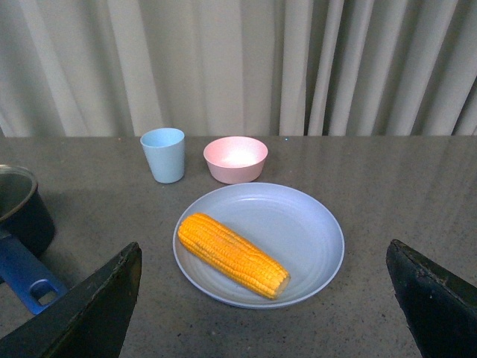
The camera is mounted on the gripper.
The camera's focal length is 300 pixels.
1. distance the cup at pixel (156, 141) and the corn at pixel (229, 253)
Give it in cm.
I get 29.5 cm.
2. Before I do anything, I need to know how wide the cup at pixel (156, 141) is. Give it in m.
It measures about 0.068 m.
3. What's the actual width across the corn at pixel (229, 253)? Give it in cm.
Maybe 4.8 cm.
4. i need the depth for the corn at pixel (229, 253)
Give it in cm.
35.7 cm or so.
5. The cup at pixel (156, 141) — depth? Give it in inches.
Looks like 22.0 in.
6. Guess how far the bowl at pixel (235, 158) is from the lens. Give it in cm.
Approximately 61.3 cm.
